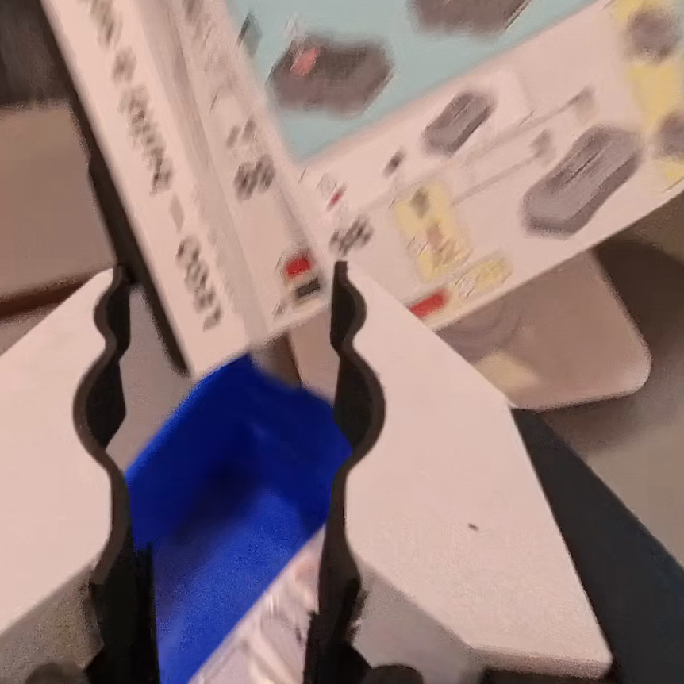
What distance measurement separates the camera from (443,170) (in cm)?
19.7

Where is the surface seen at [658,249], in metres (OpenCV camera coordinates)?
(0.217, -0.067, 0.508)

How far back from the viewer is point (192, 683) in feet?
0.96

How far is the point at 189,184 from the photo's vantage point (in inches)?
6.95

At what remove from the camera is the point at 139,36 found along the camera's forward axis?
16.1 cm

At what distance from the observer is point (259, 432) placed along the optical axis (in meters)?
0.32

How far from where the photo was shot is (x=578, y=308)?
460 millimetres

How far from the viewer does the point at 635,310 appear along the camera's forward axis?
0.47 m

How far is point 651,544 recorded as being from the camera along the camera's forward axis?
8.0 centimetres

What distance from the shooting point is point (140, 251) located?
0.17 m
